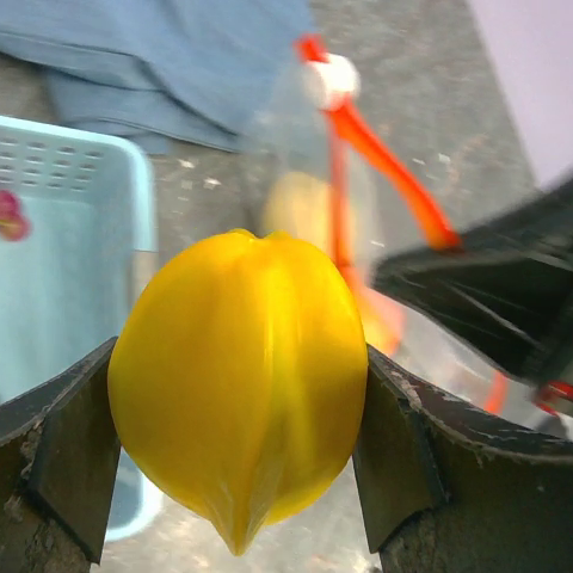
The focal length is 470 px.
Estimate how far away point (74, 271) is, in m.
0.314
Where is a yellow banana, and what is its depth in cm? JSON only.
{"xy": [238, 394], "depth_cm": 9.4}
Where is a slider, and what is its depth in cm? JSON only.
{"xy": [330, 81], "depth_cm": 15.3}
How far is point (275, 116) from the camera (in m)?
0.405
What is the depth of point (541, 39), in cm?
61.2
